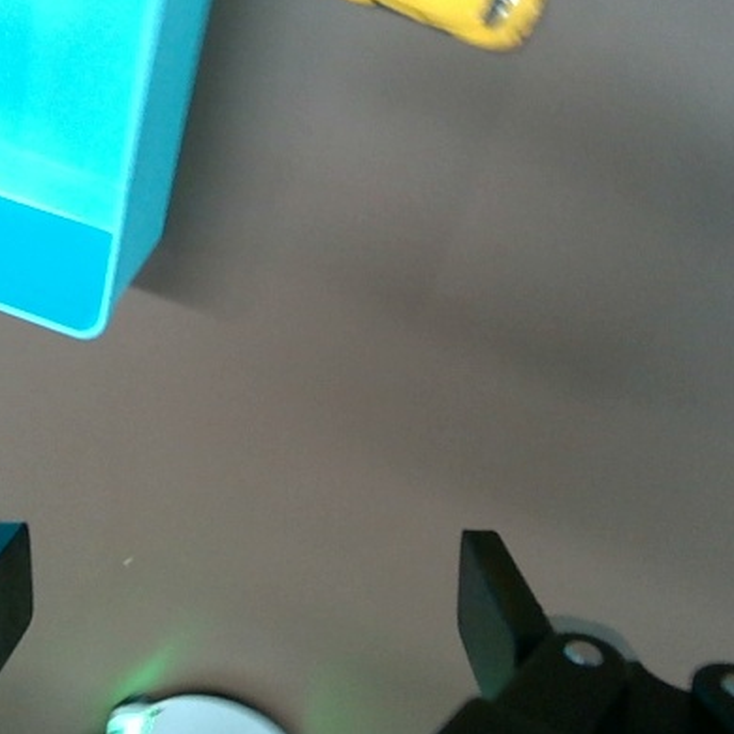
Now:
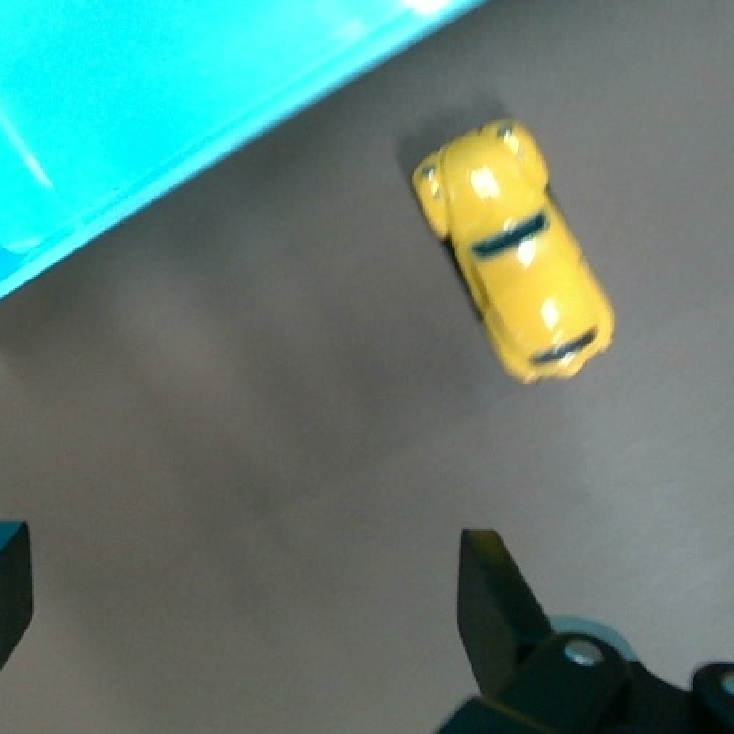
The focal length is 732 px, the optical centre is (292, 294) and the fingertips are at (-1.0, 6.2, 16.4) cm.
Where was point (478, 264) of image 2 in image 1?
out of view
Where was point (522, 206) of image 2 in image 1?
out of view
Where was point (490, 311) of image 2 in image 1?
[433, 19]
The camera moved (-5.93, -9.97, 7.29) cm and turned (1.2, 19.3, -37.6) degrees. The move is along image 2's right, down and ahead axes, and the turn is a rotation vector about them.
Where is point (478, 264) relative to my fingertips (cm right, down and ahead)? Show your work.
In image 1: out of view, so can't triangulate
Depth by eye ≈ 27.7 cm
Right of the camera = (x - centre x) * depth / focal length = (478 - 292) * 27.7 / 732 = 7.0 cm
Down from the camera = (y - centre y) * depth / focal length = (264 - 294) * 27.7 / 732 = -1.1 cm
Offset = (right, down, depth) - fingertips = (7.0, -1.1, 27.7) - (-1.0, 6.2, 16.4) = (8.0, -7.3, 11.3) cm
Would the fingertips close on that exact spot? no
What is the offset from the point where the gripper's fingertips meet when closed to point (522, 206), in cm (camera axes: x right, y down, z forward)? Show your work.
In image 1: out of view, so can't triangulate
Depth by eye ≈ 26.9 cm
Right of the camera = (x - centre x) * depth / focal length = (522 - 292) * 26.9 / 732 = 8.5 cm
Down from the camera = (y - centre y) * depth / focal length = (206 - 294) * 26.9 / 732 = -3.2 cm
Offset = (right, down, depth) - fingertips = (8.5, -3.2, 26.9) - (-1.0, 6.2, 16.4) = (9.5, -9.4, 10.5) cm
Would the fingertips close on that exact spot? no
